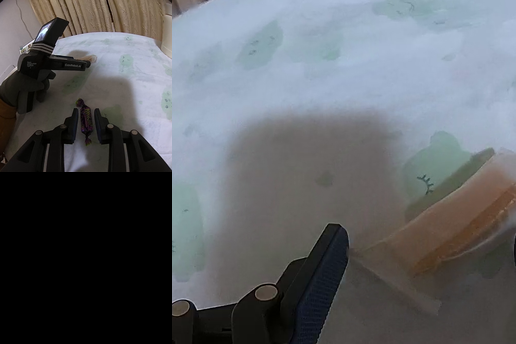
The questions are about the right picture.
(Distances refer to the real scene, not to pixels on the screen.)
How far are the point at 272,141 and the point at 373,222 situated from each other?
0.264 ft

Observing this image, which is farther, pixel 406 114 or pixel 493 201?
pixel 406 114

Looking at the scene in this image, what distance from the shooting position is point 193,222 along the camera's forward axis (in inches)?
6.54

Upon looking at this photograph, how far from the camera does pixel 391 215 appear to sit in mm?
136

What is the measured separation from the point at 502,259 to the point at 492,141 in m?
0.06

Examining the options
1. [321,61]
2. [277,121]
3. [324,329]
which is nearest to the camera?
[324,329]

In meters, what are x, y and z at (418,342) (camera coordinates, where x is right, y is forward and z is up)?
(0.024, 0.104, -0.064)

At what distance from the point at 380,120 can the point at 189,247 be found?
128mm

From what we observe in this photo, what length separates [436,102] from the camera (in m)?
0.17

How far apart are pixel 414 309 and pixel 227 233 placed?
0.10m

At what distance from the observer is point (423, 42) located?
0.648 ft

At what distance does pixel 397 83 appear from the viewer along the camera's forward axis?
181mm

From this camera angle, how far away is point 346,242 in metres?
0.12

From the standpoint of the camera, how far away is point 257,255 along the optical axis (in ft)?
0.47

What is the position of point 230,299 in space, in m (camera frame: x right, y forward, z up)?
(-0.057, 0.135, -0.059)

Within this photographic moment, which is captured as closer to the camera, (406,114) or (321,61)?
(406,114)

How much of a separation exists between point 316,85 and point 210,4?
193mm

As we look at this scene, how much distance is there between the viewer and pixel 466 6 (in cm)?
21.2

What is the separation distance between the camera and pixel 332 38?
22.6cm

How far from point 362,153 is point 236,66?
6.01 inches

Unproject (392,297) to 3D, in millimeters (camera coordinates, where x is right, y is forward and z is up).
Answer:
(17, 116, -49)

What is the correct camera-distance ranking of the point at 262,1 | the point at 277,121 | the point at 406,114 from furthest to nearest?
the point at 262,1, the point at 277,121, the point at 406,114

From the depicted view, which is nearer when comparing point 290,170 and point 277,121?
point 290,170
